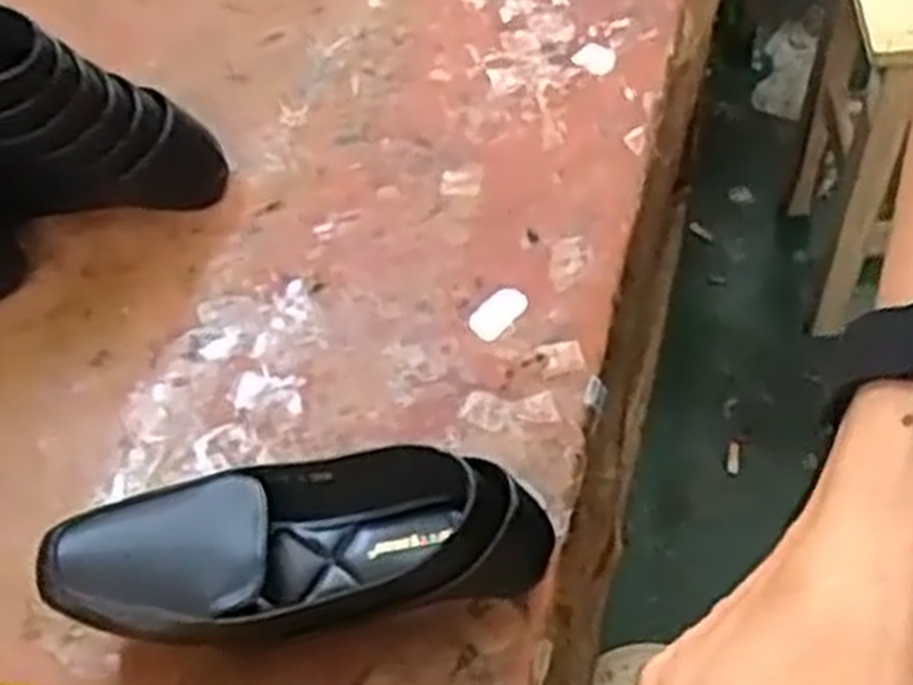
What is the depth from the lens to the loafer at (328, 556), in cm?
60.8
